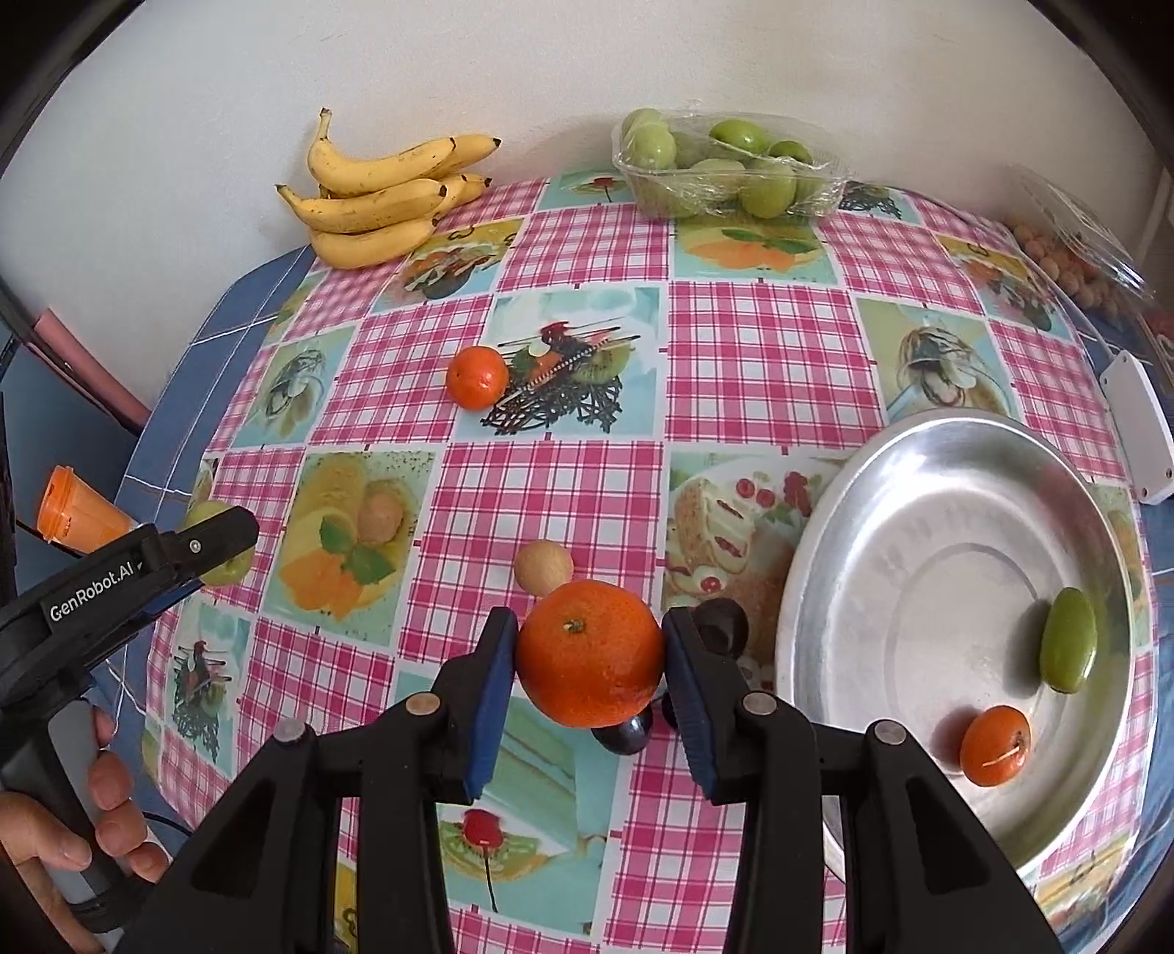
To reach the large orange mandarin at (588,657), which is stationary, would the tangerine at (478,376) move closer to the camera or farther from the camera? closer
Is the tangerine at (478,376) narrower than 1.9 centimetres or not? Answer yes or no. no
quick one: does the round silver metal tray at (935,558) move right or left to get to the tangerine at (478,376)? left
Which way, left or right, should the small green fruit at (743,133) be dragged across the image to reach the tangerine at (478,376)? left
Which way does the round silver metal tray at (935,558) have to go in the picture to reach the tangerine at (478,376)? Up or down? up
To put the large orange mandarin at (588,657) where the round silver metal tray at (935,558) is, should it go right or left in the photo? right
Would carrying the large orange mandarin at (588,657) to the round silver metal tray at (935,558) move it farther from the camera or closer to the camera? farther
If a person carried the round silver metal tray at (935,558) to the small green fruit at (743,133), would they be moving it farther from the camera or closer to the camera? farther
